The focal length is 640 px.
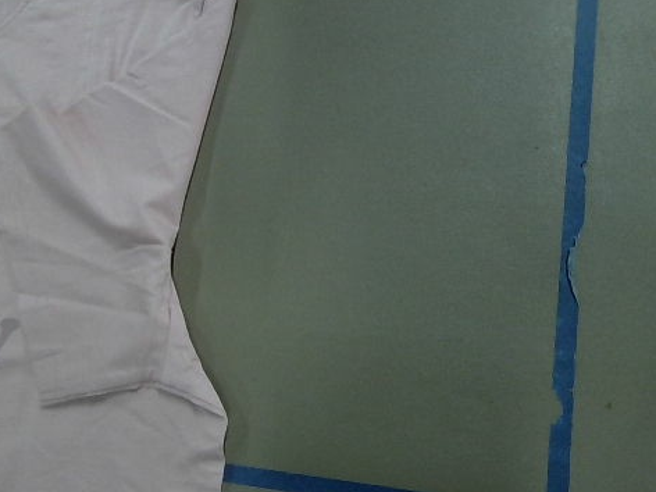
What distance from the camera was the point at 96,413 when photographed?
35.7 centimetres

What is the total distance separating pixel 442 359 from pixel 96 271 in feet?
0.67

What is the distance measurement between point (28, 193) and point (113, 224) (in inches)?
2.45

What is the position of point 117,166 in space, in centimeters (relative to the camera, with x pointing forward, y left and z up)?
(38.5, 12.5, 4.8)

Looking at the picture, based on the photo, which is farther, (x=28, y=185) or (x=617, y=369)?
(x=28, y=185)

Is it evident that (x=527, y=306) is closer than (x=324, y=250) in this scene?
Yes

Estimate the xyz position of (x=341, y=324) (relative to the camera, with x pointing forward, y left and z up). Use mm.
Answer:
(339, -7, -42)

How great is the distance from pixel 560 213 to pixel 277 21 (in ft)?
0.64

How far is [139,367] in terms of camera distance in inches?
14.00

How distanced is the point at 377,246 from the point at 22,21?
0.28m

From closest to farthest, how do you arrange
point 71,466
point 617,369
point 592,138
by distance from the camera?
point 617,369 → point 592,138 → point 71,466

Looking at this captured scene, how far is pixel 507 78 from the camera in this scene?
1.129 feet

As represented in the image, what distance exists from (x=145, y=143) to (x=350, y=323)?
0.538 ft

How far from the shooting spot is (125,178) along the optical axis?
1.254 feet

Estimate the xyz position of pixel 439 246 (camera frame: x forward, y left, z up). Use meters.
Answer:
(0.335, -0.058, 0.000)

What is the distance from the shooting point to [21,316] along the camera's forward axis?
37.7 centimetres

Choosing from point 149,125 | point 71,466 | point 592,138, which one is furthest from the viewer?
point 149,125

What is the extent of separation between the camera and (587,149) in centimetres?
32.8

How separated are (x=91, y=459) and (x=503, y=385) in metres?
0.23

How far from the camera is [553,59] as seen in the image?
0.34 metres

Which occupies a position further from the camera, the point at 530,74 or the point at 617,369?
the point at 530,74

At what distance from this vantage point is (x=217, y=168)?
1.217ft

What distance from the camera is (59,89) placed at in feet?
1.32
